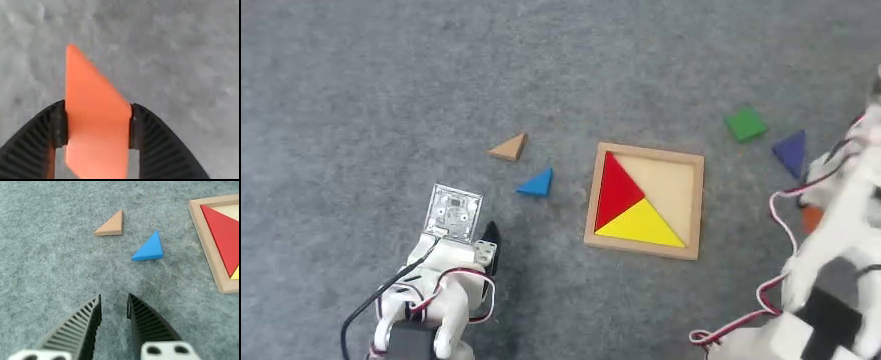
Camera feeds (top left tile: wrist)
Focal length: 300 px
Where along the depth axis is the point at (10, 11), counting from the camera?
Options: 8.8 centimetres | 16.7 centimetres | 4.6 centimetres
16.7 centimetres
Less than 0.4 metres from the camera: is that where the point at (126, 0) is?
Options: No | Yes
Yes
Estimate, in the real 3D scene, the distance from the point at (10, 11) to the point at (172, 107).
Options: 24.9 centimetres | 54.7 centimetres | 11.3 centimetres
11.3 centimetres
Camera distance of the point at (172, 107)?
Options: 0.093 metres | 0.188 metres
0.188 metres
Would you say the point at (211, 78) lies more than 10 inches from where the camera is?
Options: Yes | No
No
